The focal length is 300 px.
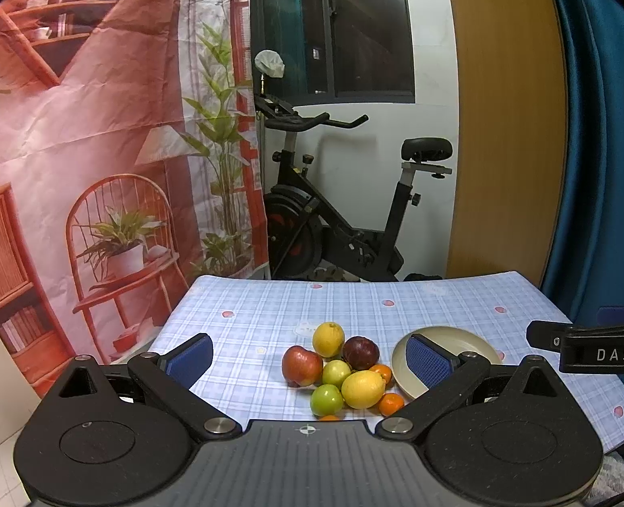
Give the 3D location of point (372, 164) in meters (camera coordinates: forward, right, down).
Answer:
(1.329, 0.285, -0.416)

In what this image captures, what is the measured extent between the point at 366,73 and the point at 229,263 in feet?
3.62

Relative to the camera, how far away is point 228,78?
0.94 meters

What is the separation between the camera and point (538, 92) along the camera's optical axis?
46.6 cm

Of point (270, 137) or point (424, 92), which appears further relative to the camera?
point (270, 137)

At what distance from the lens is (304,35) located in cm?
130.1

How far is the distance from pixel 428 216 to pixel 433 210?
0.04 meters

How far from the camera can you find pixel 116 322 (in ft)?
2.49

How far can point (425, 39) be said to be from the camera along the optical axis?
1.00m

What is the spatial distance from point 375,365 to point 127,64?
98.1 cm

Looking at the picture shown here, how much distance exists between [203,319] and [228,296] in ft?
0.30

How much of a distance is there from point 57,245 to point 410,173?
3.782 feet

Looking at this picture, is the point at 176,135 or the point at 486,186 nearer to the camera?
the point at 486,186

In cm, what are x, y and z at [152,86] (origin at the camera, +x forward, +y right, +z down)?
(71.0, -48.7, -51.9)

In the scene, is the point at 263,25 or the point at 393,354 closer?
the point at 393,354

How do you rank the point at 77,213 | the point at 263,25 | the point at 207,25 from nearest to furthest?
the point at 77,213 < the point at 207,25 < the point at 263,25

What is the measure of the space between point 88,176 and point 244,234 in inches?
27.22

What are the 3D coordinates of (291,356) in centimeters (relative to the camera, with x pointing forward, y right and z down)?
(39.2, -2.8, 14.2)

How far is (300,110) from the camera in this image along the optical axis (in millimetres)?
1393

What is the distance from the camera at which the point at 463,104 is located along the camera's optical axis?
58.6 centimetres

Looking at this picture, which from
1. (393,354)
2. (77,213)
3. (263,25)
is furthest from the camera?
(263,25)

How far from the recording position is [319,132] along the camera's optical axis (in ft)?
4.55

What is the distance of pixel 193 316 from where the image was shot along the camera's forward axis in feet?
1.89
